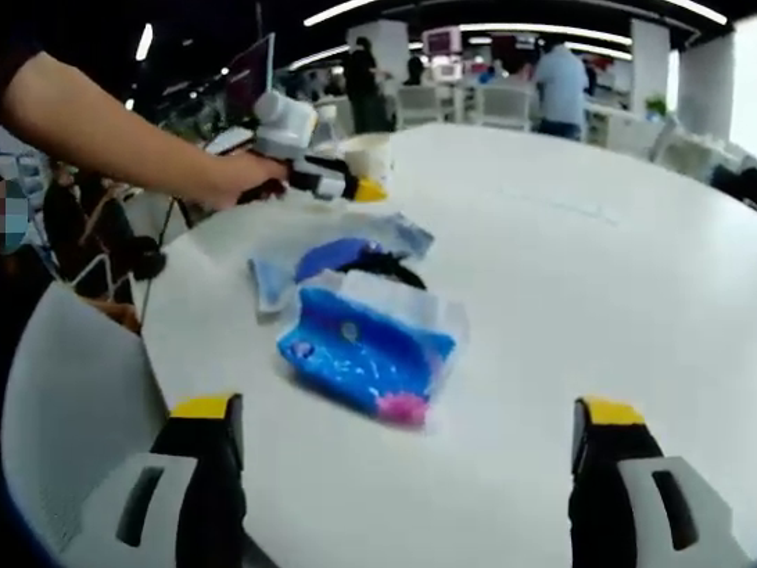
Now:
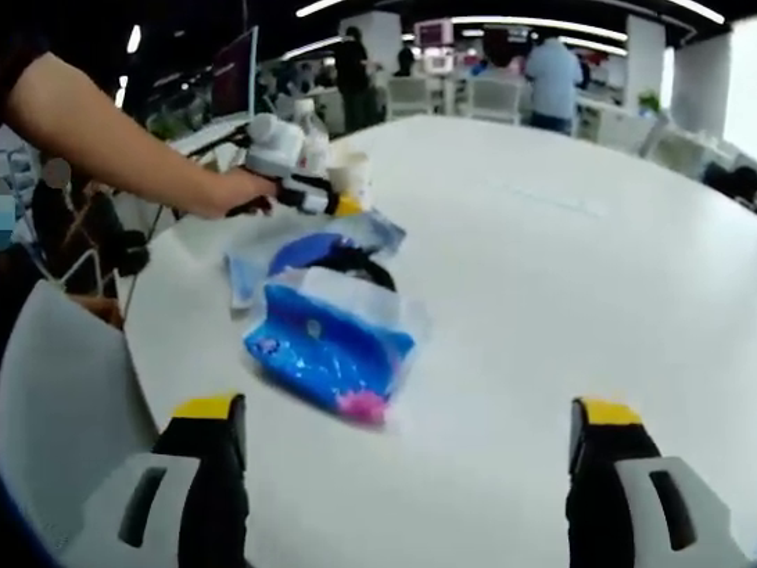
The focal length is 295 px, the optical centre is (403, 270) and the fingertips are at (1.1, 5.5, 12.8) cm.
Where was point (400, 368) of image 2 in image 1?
[440, 370]
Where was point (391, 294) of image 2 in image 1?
[429, 296]
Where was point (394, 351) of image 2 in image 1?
[433, 352]
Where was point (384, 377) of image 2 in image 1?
[423, 379]
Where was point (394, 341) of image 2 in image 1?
[434, 342]
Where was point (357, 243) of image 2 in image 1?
[385, 248]
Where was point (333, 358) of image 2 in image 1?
[370, 360]
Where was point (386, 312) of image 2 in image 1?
[425, 314]
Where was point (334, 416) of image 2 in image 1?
[373, 418]
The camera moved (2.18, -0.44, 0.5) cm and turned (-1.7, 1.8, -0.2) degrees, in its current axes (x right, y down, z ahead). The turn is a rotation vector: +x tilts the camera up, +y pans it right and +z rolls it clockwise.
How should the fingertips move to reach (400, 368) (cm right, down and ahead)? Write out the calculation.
Same point in image 1: (440, 370)
Lens distortion: small
With the camera's turn undone = (440, 370) rotated by (1.7, -1.8, 0.2) degrees = (430, 360)
Disparity in x = 430 - 400 = 30 px
Pixels from centre = 430 - 403 = 27 px
Depth = (focal length · move right - pixels from centre · move ahead) / disparity = (295 · 2.18 - 27 · 0.5) / 30 = (643.1 - 13.5) / 30 = 629.6 / 30 = 21.0 cm
Right of the camera ≈ -0.2 cm
Down from the camera ≈ 7.3 cm
Offset = (right, down, depth) - fingertips = (-0.2, 7.3, 21.0) - (1.1, 5.5, 12.8) = (-1.3, 1.8, 8.2) cm
Would the fingertips close on that exact spot? no
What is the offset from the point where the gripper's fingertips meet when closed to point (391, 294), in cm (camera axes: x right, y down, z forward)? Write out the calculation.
Same point in image 1: (429, 296)
Lens distortion: small
With the camera's turn undone = (429, 296) rotated by (1.7, -1.8, 0.2) degrees = (420, 287)
Disparity in x = 420 - 391 = 29 px
Pixels from centre = 420 - 403 = 17 px
Depth = (focal length · move right - pixels from centre · move ahead) / disparity = (295 · 2.18 - 17 · 0.5) / 29 = (643.1 - 8.5) / 29 = 634.6 / 29 = 21.9 cm
Right of the camera = (x - centre x) · depth / focal length = (391 - 403) · 21.9 / 295 = -0.9 cm
Down from the camera = (y - centre y) · depth / focal length = (294 - 270) · 21.9 / 295 = 1.8 cm
Offset = (right, down, depth) - fingertips = (-0.9, 1.8, 21.9) - (1.1, 5.5, 12.8) = (-2.0, -3.7, 9.1) cm
Would the fingertips close on that exact spot? no
